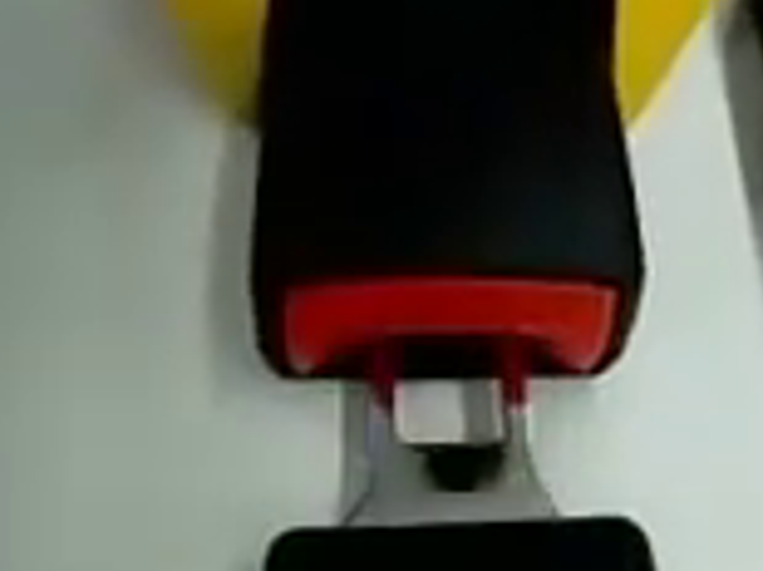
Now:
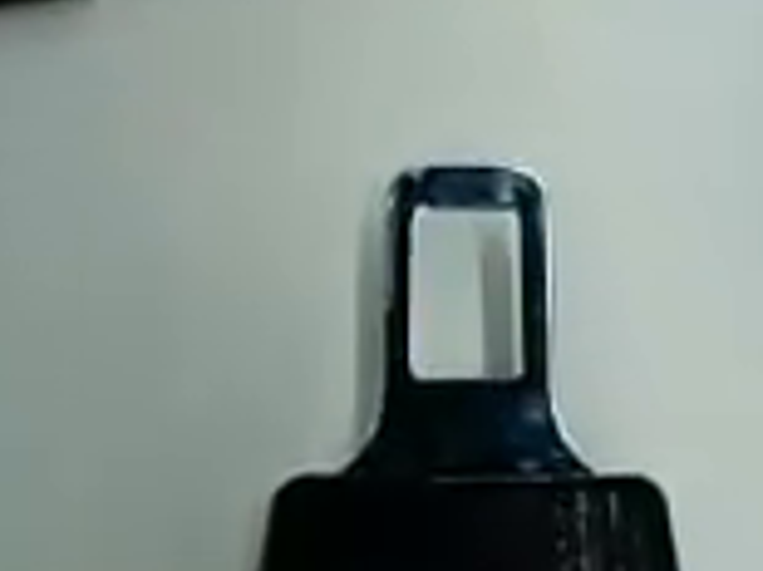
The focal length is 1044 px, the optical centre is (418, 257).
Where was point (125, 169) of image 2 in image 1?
out of view
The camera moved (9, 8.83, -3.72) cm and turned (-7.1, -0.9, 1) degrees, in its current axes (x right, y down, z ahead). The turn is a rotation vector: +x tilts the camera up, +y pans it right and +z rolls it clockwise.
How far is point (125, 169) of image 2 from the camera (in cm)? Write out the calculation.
In image 1: out of view, so can't triangulate
Depth by eye ~ 16.1 cm
